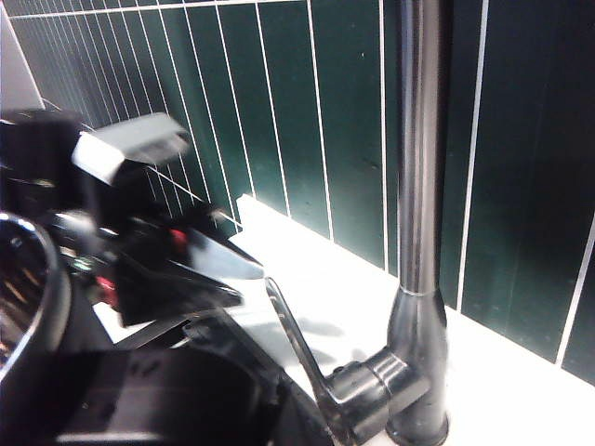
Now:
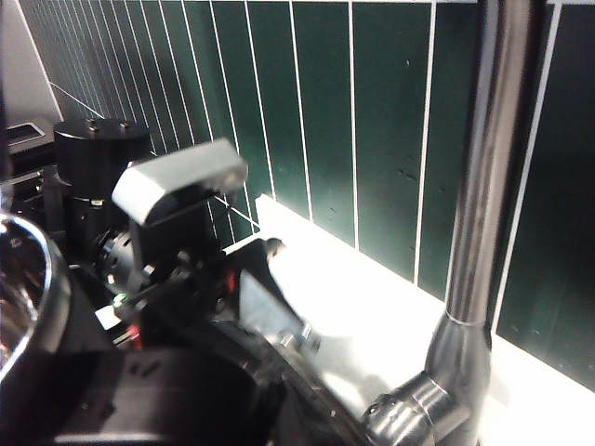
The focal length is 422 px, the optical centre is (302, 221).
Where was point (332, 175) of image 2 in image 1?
[304, 169]
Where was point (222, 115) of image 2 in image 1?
[201, 116]
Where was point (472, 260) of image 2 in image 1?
[416, 231]
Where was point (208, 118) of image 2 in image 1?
[189, 119]
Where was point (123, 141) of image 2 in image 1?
moved
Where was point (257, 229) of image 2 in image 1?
[240, 229]
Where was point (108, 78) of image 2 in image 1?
[94, 89]
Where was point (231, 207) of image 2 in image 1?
[216, 209]
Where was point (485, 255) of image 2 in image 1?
[427, 225]
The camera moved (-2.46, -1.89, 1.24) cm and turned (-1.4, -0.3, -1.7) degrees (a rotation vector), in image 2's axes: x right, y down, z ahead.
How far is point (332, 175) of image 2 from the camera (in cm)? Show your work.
Match in image 1: (304, 169)
Lens distortion: small
Without the rotation = (304, 169) rotated by (1.4, 0.3, 1.7) degrees = (308, 159)
Disparity in x = 308 − 332 = -24 px
Pixels from centre = 308 − 302 = 6 px
Depth = (focal length × move right − pixels from centre × move ahead) / disparity = (422 × (-2.46) − 6 × 1.24) / (-24) = (-1038.12 − 7.44) / (-24) = -1045.56 / (-24) = 43.6 cm
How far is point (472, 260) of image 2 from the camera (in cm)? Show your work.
Match in image 1: (416, 231)
Lens distortion: small
Without the rotation = (416, 231) rotated by (1.4, 0.3, 1.7) degrees = (418, 224)
Disparity in x = 418 − 472 = -54 px
Pixels from centre = 418 − 302 = 116 px
Depth = (focal length × move right − pixels from centre × move ahead) / disparity = (422 × (-2.46) − 116 × 1.24) / (-54) = (-1038.12 − 143.84) / (-54) = -1181.96 / (-54) = 21.9 cm
